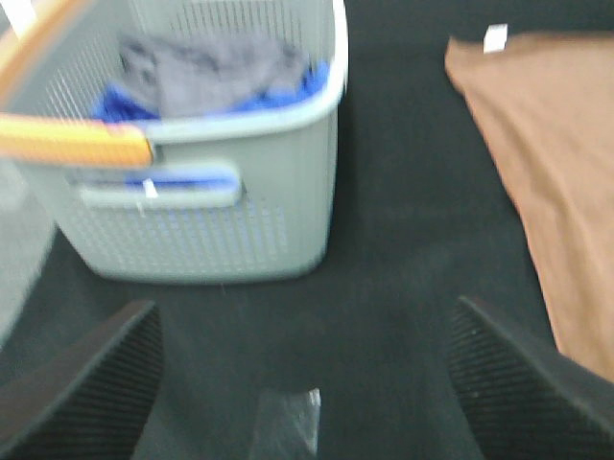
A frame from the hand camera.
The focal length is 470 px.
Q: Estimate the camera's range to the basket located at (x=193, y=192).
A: about 0.329 m
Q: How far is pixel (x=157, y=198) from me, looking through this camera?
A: about 0.331 m
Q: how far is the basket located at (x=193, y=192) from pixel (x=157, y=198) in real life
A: about 0.025 m
